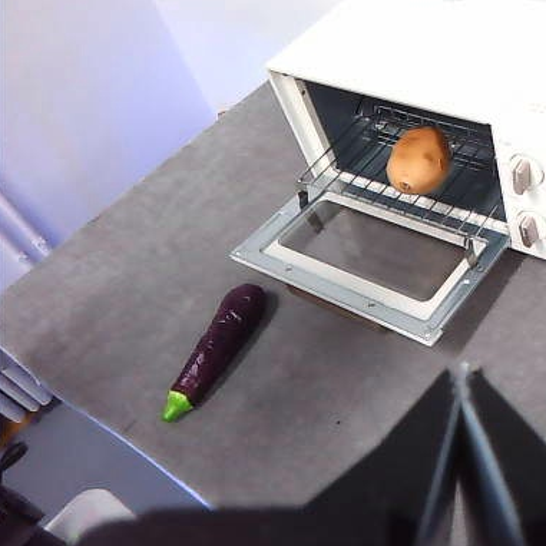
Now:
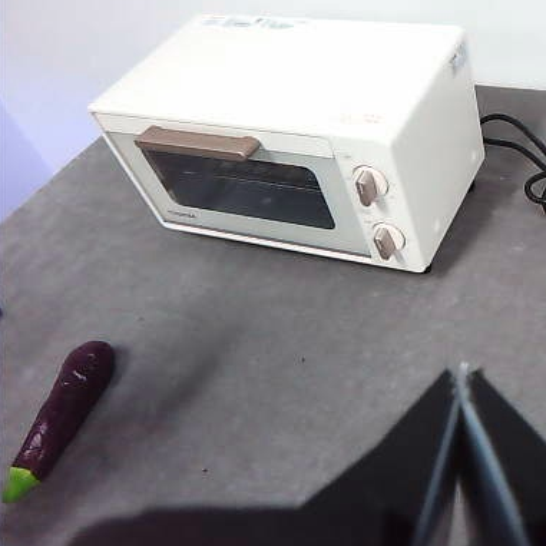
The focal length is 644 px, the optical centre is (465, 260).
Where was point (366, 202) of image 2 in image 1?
[519, 191]
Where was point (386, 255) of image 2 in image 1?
[528, 243]
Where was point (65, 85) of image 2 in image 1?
[231, 27]
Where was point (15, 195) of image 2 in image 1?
[175, 124]
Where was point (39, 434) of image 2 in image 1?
[196, 365]
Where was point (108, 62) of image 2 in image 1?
[273, 10]
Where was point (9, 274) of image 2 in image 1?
[176, 208]
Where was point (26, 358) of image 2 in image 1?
[187, 290]
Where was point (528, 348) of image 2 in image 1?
out of view
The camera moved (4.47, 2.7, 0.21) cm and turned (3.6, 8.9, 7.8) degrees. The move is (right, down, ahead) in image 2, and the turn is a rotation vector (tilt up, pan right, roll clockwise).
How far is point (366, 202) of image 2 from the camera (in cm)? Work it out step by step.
Same point in image 1: (519, 191)
Lens distortion: small
With the camera's turn undone = (519, 191) rotated by (-3.6, -8.9, -7.8) degrees = (412, 232)
Shift in x = 412 - 366 = 46 px
Pixels from centre = 412 - 465 = -53 px
Depth = (focal length * move right - pixels from centre * move ahead) / shift = (644 * 4.47 - (-53) * 0.21) / 46 = (2878.68 - (-11.13)) / 46 = 2889.81 / 46 = 62.8 cm
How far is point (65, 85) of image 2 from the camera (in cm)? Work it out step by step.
Same point in image 1: (231, 27)
Lens distortion: small
With the camera's turn undone = (231, 27) rotated by (-3.6, -8.9, -7.8) degrees = (87, 98)
Shift in x = 87 - 65 = 22 px
Pixels from centre = 87 - 465 = -378 px
Depth = (focal length * move right - pixels from centre * move ahead) / shift = (644 * 4.47 - (-378) * 0.21) / 22 = (2878.68 - (-79.38)) / 22 = 2958.06 / 22 = 134.5 cm
